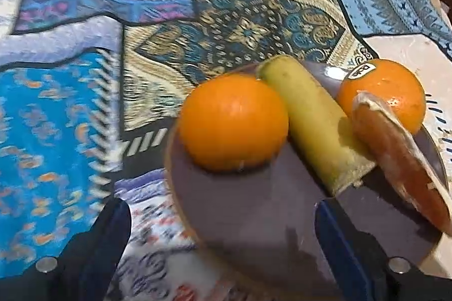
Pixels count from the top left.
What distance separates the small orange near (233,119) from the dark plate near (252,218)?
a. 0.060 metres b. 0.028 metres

a

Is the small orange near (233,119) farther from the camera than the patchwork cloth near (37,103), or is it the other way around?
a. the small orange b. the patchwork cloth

b

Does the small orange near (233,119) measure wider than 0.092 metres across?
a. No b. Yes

a

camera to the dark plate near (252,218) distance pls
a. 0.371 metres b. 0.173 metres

b

